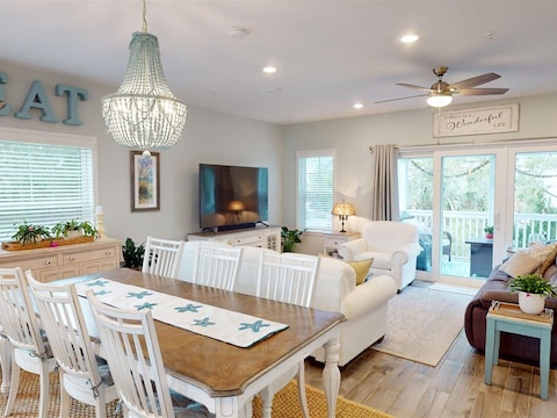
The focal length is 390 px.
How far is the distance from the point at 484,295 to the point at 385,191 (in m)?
3.19

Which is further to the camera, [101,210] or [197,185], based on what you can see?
[197,185]

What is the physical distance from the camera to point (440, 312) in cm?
474

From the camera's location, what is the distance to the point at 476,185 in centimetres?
591

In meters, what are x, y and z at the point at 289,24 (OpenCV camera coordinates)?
(0.08, -1.38, 2.91)

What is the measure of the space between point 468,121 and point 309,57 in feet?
10.7

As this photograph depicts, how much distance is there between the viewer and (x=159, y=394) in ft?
5.00

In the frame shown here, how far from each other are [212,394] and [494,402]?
2353 millimetres

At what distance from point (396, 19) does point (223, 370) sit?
2629 mm

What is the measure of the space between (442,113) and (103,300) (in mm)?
5431

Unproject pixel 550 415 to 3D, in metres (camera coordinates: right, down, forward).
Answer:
(1.82, 1.38, 2.66)

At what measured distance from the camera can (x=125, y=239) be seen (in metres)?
4.91

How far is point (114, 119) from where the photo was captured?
2370 millimetres

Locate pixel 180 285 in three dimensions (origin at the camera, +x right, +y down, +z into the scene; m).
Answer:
(-0.73, 0.57, 2.86)

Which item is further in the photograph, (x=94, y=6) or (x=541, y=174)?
(x=541, y=174)

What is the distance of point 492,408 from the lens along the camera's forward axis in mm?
2736

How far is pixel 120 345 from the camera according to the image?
160cm

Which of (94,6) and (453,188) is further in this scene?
(453,188)

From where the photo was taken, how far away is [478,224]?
5939 millimetres

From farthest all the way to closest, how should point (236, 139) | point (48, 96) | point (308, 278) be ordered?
point (236, 139) > point (48, 96) > point (308, 278)

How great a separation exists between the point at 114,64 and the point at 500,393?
4.41m

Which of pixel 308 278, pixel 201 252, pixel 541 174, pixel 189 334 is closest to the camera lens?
pixel 189 334

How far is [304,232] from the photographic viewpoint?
756 centimetres
